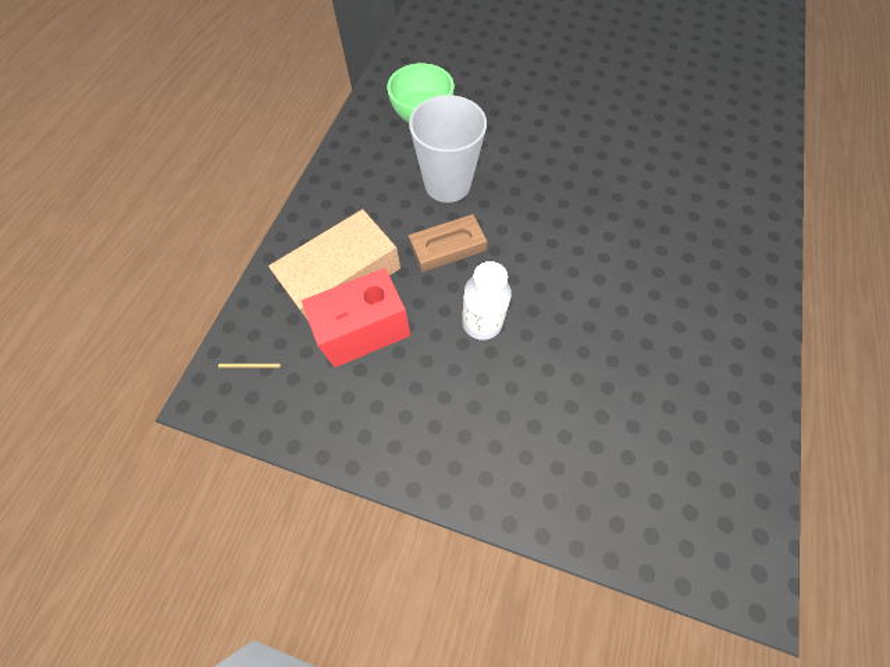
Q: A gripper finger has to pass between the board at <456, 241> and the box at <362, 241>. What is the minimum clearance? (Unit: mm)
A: 21 mm
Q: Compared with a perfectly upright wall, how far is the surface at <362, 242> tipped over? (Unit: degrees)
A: 90°
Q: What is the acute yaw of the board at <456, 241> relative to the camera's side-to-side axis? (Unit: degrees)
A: 21°
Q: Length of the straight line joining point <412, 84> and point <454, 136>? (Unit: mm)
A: 145 mm
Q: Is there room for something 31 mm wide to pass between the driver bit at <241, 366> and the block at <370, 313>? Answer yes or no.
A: yes
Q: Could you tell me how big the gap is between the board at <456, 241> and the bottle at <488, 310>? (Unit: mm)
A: 59 mm
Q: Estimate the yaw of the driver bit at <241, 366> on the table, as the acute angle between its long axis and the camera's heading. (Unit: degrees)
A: 90°
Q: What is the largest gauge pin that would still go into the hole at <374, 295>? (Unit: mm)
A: 20 mm
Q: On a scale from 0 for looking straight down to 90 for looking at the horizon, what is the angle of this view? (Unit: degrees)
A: 23°
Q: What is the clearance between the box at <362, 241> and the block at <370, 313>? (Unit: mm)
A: 5 mm
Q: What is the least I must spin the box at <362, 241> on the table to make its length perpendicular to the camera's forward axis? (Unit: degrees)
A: 38°
